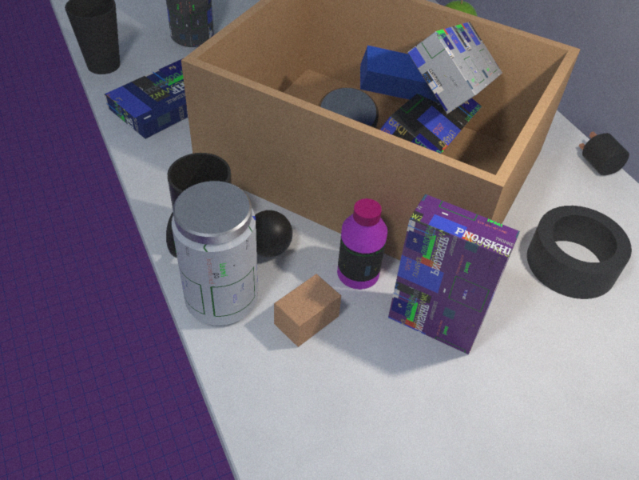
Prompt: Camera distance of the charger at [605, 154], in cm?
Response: 90.7

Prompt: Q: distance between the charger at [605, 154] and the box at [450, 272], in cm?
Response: 39.9

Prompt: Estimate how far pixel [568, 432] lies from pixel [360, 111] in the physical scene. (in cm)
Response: 48.0

